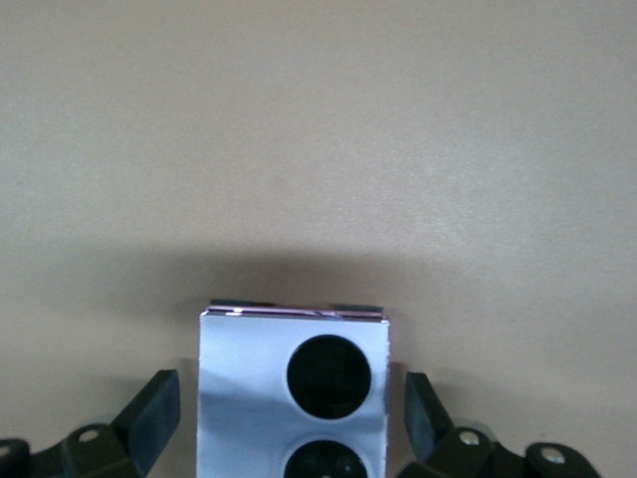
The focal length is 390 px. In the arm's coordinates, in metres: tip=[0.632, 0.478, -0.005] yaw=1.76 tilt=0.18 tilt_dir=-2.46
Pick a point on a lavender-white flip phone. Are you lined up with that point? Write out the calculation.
Lavender-white flip phone: pixel (291, 399)
Going straight down, the gripper lands at: (295, 380)
Gap right in the picture ≈ 0.001 m
Gap up in the picture ≈ 0.001 m
Picture right, in the arm's axes = (cos(yaw), sin(yaw)) = (cos(1.76), sin(1.76)) = (-0.188, 0.982)
Picture up, in the arm's axes = (-sin(yaw), cos(yaw)) = (-0.982, -0.188)
Move = gap right × picture right + gap up × picture up = 0.001 × (-0.188, 0.982) + 0.001 × (-0.982, -0.188) = (-0.001, 0.001) m
Goal = tip + move = (0.632, 0.478) + (-0.001, 0.001) = (0.631, 0.479) m
Distance to move = √((-0.001)² + 0.001²) = 0.001 m
Lined up (within 0.02 m)? 0.001 < 0.02, so yes
